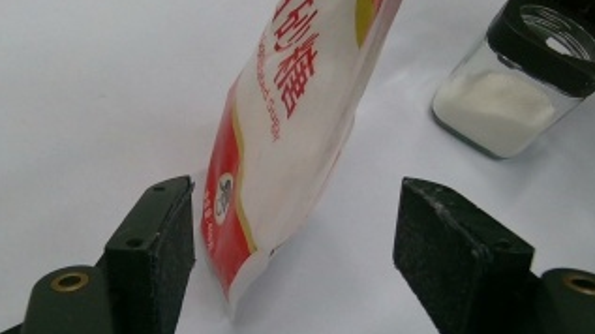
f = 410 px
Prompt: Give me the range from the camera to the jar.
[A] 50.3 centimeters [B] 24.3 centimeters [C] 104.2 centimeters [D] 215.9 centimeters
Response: B

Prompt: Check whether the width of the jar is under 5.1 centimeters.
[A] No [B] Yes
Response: A

